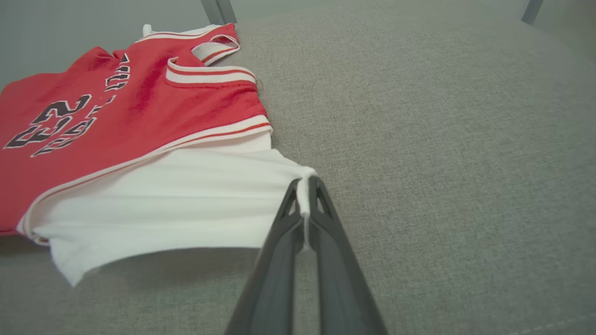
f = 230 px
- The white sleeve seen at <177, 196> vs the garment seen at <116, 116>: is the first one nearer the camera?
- yes
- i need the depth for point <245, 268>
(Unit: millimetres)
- approximately 135 mm
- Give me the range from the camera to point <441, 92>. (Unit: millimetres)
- approximately 191 mm
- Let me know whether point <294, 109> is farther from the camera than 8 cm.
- yes
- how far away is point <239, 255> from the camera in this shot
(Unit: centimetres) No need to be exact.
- approximately 14 cm
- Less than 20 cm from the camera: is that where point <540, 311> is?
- yes
